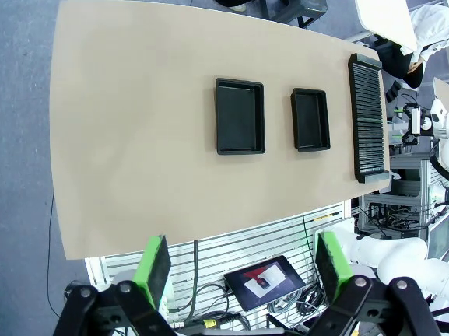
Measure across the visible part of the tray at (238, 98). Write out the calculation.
Real span: about 12.6 cm
Opposite edges: (216, 117), (263, 115)
Apparent span = sqrt((263 - 216)^2 + (117 - 115)^2) = 47 px
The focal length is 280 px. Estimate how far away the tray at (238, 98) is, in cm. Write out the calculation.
Depth = focal length * real span / apparent span = 280 * 12.6 / 47 = 75.1 cm
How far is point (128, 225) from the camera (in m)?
0.581
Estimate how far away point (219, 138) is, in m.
0.700
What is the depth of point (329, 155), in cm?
90.7
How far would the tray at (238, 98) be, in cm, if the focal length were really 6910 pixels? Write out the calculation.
Depth = focal length * real span / apparent span = 6910 * 12.6 / 47 = 1852.5 cm
